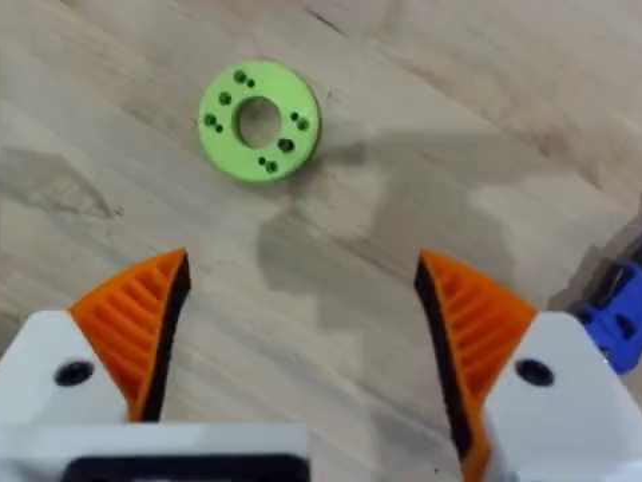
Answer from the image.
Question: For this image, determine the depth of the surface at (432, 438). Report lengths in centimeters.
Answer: around 41.1 centimeters

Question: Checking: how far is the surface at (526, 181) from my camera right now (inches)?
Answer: around 14.5 inches

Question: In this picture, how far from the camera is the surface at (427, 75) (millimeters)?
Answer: around 358 millimeters

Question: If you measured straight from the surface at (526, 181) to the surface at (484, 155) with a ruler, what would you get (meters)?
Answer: around 0.036 meters

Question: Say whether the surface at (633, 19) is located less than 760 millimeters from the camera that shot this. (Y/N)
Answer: Y

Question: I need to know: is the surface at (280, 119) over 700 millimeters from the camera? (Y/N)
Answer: N

